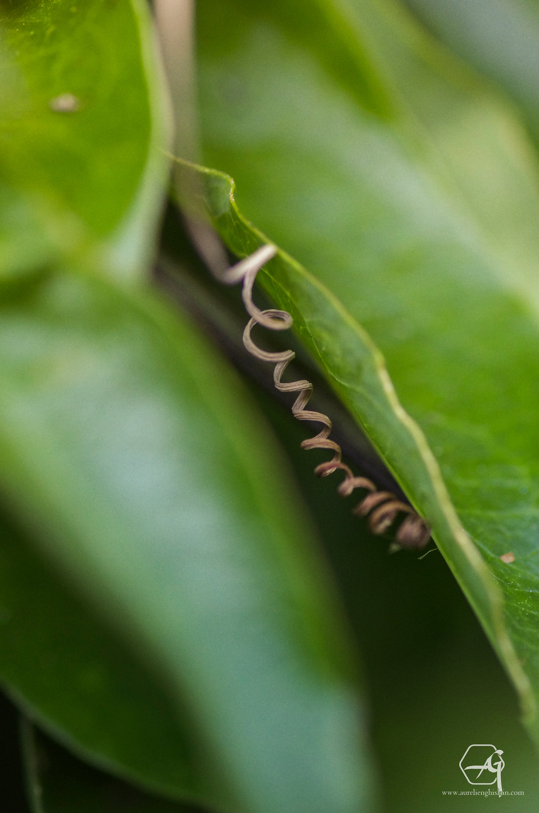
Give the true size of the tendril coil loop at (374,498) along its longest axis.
1.3 inches

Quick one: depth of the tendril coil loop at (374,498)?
4.0 inches

